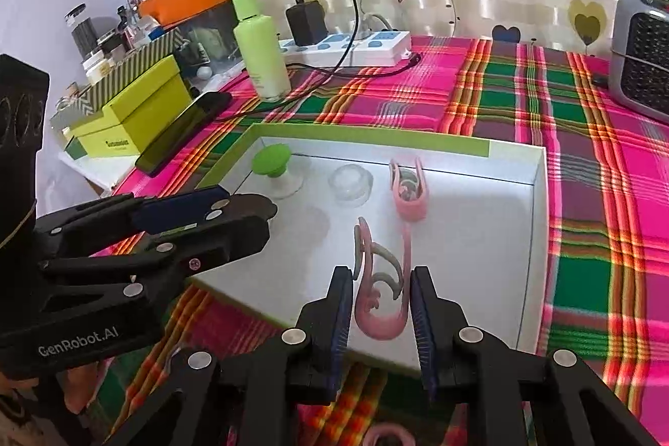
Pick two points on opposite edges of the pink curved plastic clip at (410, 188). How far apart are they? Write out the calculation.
Physical span ≈ 2.2 cm
Edge pixels: (392, 193), (427, 185)
Span in pixels = √((427 − 392)² + (193 − 185)²) = 36 px
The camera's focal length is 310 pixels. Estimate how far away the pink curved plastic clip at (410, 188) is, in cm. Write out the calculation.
Distance = focal length × physical span / span in pixels = 310 × 2.2 / 36 = 18.9 cm
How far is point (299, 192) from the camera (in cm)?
24.0
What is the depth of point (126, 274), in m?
0.079
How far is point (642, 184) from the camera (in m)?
0.184
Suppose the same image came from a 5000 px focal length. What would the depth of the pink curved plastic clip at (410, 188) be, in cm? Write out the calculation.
Distance = focal length × physical span / span in pixels = 5000 × 2.2 / 36 = 305.6 cm
